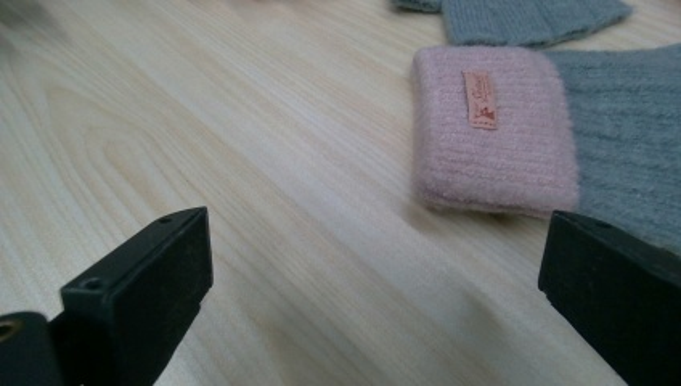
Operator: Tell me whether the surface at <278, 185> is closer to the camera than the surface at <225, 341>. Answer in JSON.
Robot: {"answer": false}
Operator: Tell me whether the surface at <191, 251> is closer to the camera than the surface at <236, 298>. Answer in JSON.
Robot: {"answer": true}
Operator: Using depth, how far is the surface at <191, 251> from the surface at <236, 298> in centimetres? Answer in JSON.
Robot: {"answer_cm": 4.5}
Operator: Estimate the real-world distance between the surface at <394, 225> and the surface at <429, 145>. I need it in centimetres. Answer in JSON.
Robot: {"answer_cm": 3.2}
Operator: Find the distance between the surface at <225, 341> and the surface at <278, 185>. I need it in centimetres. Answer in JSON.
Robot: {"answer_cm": 5.9}
